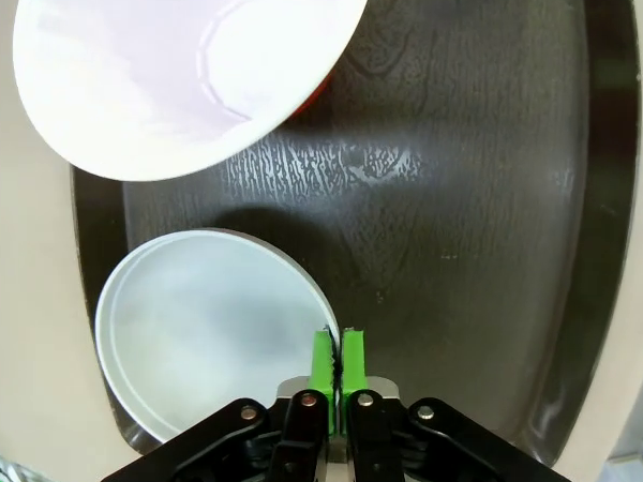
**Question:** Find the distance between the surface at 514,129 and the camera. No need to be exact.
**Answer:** I'd estimate 17 centimetres.

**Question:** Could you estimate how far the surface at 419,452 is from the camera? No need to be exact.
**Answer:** It's about 10 centimetres away.

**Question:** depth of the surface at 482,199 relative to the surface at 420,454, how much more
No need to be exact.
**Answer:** The surface at 482,199 is farther by 8 centimetres.

